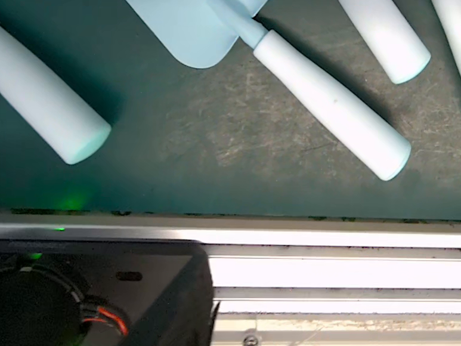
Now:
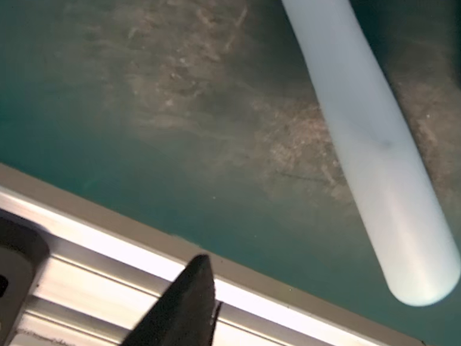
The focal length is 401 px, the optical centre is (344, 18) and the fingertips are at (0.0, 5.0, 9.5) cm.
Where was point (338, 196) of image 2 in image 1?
[341, 149]
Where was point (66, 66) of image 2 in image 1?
[177, 144]
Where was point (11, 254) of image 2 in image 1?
[184, 258]
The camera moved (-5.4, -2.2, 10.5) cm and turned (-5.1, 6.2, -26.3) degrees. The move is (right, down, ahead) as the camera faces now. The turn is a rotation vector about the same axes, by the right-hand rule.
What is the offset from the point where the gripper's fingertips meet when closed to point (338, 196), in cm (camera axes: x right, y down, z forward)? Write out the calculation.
In image 1: (341, 149)
Lens distortion: small
Without the rotation = (341, 149) rotated by (5.1, -6.2, 26.3) degrees = (250, 89)
Disparity in y = 89 - 196 = -107 px
Pixels from centre = 89 - 18 = 71 px
Depth = (focal length * move down - pixels from centre * move ahead) / disparity = (401 * (-2.2) - 71 * 10.5) / (-107) = (-882.2 - 745.5) / (-107) = -1627.7 / (-107) = 15.2 cm
Right of the camera ≈ -0.2 cm
Down from the camera ≈ 6.3 cm
Offset = (right, down, depth) - fingertips = (-0.2, 6.3, 15.2) - (0.0, 5.0, 9.5) = (-0.2, 1.3, 5.7) cm
Between the fingers? no
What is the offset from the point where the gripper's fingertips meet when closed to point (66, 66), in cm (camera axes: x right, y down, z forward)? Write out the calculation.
In image 1: (177, 144)
Lens distortion: small, but non-square pixels can throw off triangulation
Depth by eye ≈ 12.8 cm
Right of the camera = (x - centre x) * depth / focal length = (66 - 344) * 12.8 / 401 = -8.9 cm
Down from the camera = (y - centre y) * depth / focal length = (66 - 18) * 12.8 / 401 = 1.5 cm
Offset = (right, down, depth) - fingertips = (-8.9, 1.5, 12.8) - (0.0, 5.0, 9.5) = (-8.9, -3.5, 3.3) cm
Between the fingers? no
